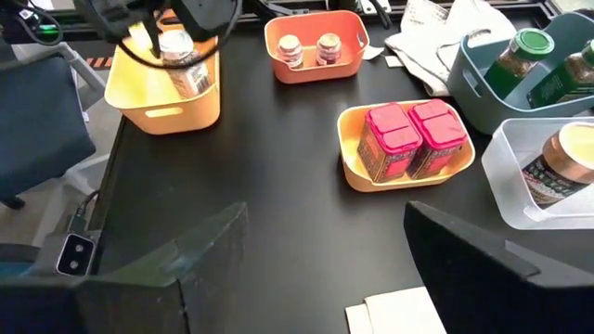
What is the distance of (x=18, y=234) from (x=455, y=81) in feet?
5.059

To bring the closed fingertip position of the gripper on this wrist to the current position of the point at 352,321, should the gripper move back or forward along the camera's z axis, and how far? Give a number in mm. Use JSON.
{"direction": "forward", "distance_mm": 209}

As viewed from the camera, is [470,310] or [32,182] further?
[32,182]

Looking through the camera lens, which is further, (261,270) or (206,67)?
(206,67)

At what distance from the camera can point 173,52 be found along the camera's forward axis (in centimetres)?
39.8

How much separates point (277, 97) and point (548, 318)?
0.461 metres

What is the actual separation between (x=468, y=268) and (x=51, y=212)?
59.59 inches

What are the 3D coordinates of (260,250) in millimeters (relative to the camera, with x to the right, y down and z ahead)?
(-45, 101, 363)

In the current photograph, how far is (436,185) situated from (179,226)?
0.338 metres

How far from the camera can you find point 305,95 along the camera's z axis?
1.600ft

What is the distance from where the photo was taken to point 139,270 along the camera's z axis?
0.203 ft

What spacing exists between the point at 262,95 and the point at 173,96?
14.5cm

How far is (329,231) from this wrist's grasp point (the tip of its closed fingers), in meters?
0.272

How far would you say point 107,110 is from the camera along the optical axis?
1148 millimetres

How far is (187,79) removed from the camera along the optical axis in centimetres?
42.0

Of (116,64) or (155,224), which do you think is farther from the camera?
(116,64)

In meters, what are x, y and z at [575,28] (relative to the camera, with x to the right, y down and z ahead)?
(0.405, -0.202, 0.437)

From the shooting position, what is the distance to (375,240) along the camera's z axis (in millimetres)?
365

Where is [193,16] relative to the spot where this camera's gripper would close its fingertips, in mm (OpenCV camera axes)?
(-111, -164, 179)

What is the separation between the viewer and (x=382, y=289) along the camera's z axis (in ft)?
1.106

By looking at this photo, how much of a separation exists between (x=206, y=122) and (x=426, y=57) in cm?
37.7

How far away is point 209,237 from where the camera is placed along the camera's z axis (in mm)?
78

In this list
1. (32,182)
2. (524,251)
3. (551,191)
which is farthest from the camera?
(32,182)

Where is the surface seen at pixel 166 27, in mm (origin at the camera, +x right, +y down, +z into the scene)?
(-218, -232, 498)

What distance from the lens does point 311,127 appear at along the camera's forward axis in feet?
1.488

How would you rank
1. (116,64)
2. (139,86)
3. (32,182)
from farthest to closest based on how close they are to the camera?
(32,182), (139,86), (116,64)

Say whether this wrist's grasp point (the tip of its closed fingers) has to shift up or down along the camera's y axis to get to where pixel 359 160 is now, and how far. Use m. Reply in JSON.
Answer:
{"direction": "up", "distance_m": 0.027}
